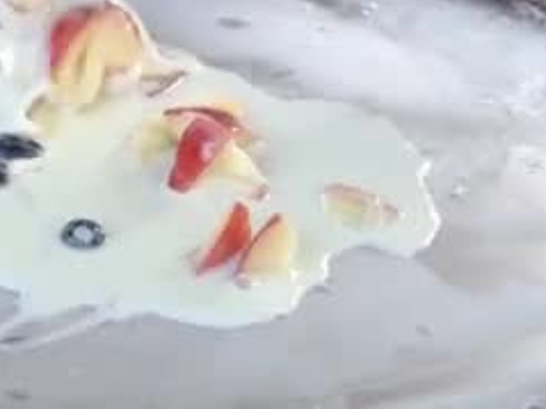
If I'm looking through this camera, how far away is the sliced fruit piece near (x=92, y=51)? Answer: approx. 884 mm
